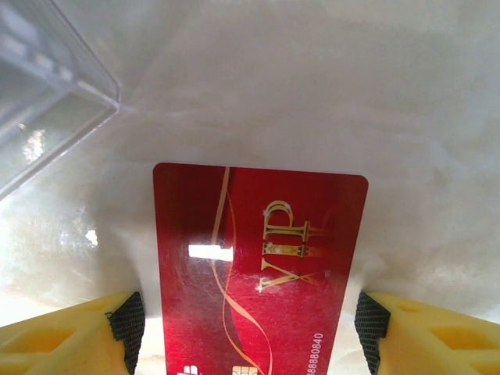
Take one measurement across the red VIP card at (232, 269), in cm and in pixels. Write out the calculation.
Real span ≈ 5.4 cm
Edges: (160, 269), (349, 269)
Apparent span = 349 - 160 = 189 px
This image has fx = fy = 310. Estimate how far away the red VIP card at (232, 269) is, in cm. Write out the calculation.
Distance from the camera = focal length * real span / apparent span = 310 * 5.4 / 189 = 8.9 cm
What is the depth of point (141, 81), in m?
0.069
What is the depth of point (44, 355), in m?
0.059
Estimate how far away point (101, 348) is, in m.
0.069
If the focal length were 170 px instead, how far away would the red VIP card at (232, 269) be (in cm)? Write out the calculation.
Distance from the camera = focal length * real span / apparent span = 170 * 5.4 / 189 = 4.9 cm
